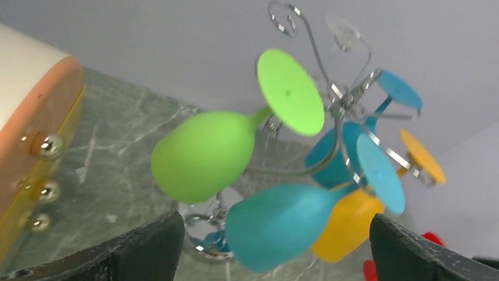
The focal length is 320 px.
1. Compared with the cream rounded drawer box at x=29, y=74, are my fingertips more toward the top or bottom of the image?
bottom
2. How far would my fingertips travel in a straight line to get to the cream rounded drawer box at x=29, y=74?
about 8.0 in
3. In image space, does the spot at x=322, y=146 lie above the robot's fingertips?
yes
